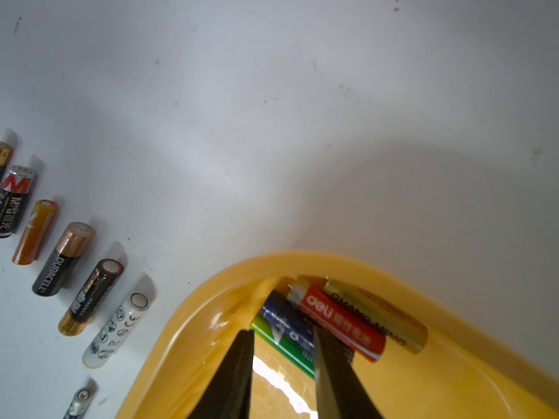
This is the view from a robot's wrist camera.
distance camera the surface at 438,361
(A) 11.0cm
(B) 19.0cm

A

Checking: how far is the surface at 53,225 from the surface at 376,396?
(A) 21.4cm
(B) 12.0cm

A

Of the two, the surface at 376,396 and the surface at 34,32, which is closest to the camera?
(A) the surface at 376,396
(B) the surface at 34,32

A

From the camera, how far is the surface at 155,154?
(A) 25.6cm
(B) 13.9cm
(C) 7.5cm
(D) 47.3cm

B

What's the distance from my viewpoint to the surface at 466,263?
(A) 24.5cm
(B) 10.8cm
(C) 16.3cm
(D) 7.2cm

B

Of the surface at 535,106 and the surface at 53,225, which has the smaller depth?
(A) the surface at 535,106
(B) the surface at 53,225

A

